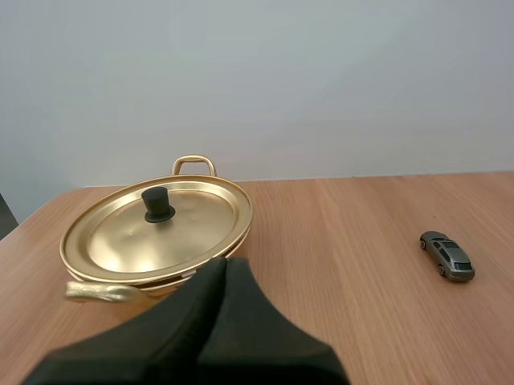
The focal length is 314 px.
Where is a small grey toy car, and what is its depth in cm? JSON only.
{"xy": [449, 255], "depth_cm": 29.8}
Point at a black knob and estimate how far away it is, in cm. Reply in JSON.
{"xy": [159, 205], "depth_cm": 27.2}
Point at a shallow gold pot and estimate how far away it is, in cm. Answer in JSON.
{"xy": [157, 232], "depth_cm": 26.3}
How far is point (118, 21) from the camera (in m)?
0.391
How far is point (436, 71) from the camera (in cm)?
41.6
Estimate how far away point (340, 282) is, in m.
0.307
